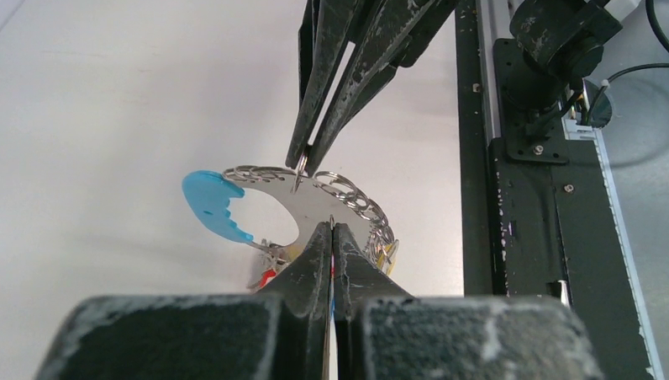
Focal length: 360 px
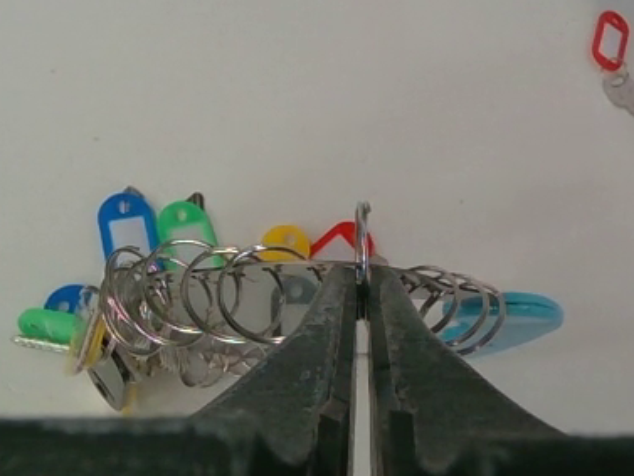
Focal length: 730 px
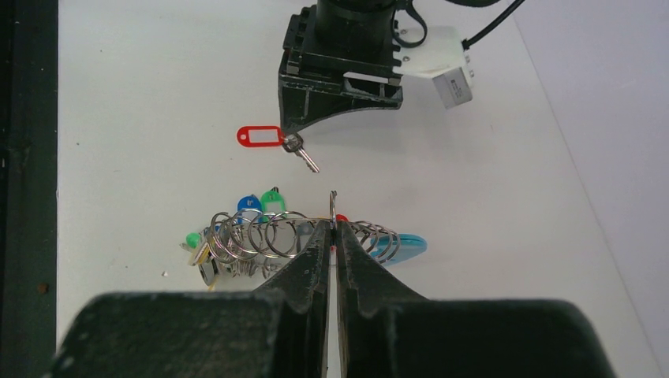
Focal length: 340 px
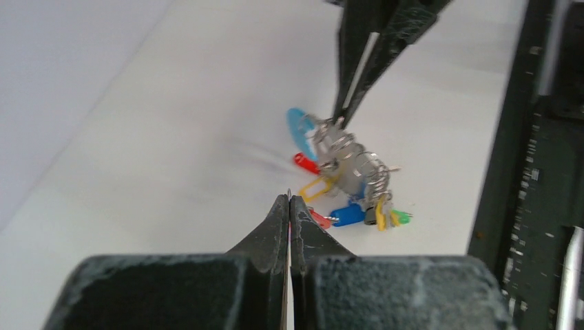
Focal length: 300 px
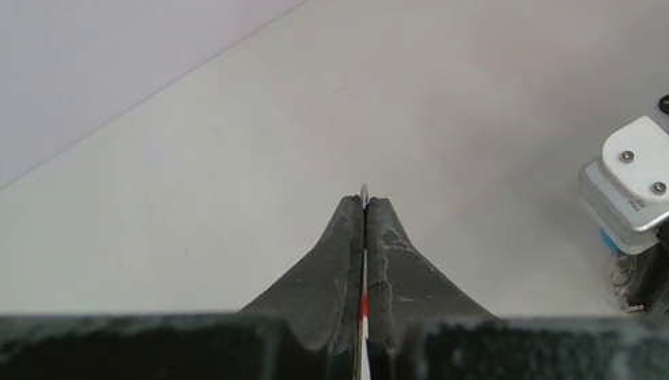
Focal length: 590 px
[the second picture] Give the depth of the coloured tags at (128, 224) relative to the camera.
Looking through the camera, the coloured tags at (128, 224) is about 31.2 centimeters away.

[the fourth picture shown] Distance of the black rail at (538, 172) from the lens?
Measured from the camera, the black rail at (538, 172) is 34.7 centimeters away.

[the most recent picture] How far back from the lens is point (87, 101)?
From where the picture was taken, point (87, 101) is about 68.4 centimeters away.

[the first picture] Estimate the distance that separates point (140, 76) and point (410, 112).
The estimated distance from point (410, 112) to point (140, 76) is 37.8 centimeters.

